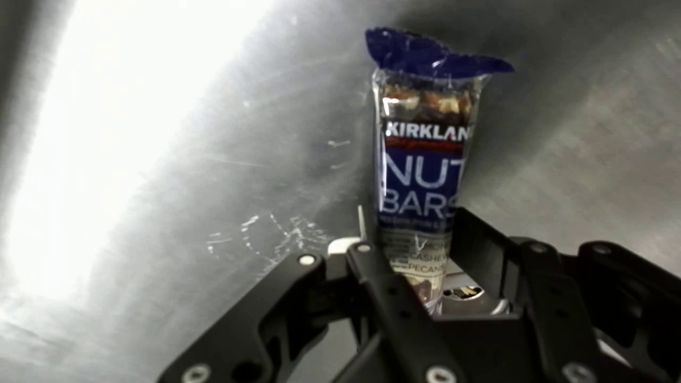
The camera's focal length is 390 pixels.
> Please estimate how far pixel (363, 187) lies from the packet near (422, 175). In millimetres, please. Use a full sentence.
Between pixel (363, 187) and the packet near (422, 175), the distance is 43 millimeters.
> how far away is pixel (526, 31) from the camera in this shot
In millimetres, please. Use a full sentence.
The camera sees pixel (526, 31) at a depth of 132 millimeters.
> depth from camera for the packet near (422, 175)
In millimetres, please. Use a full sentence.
The distance between the lens and the packet near (422, 175) is 133 millimeters.
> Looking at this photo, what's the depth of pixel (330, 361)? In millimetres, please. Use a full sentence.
The distance between the lens and pixel (330, 361) is 238 millimeters.
